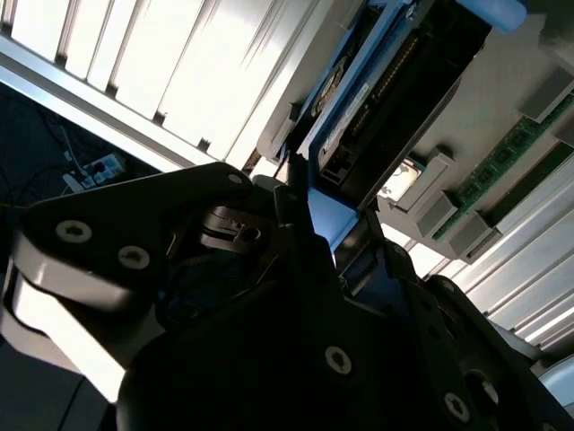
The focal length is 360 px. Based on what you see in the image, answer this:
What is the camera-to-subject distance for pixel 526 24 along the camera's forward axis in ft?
0.73

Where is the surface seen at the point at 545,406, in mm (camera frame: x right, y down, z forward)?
(62, 46, 84)

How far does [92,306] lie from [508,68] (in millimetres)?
277

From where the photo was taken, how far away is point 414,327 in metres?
0.08

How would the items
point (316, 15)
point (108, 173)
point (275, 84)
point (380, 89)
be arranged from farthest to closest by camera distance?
point (108, 173), point (275, 84), point (316, 15), point (380, 89)

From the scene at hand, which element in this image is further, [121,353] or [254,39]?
[254,39]

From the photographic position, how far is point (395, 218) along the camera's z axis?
29.8 centimetres

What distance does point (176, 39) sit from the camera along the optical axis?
24.7 cm

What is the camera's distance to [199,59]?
25.3 centimetres

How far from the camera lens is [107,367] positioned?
0.06m

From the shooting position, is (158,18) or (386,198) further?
(386,198)

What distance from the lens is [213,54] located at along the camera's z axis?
0.822ft

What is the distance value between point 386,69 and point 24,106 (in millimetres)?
1355

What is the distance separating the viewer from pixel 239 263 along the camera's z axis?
0.366ft

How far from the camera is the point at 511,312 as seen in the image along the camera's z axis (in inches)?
13.84

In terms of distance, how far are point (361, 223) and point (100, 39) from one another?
0.24 meters

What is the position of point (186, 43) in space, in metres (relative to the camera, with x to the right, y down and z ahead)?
(-0.070, -0.120, 0.248)

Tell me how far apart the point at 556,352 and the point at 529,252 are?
14.4 centimetres

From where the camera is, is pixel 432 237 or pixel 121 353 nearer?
pixel 121 353

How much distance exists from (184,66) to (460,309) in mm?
238

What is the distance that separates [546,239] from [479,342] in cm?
26.9

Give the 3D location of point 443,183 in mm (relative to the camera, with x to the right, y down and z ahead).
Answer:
(124, -24, 277)

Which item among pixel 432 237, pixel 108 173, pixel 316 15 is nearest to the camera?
pixel 316 15
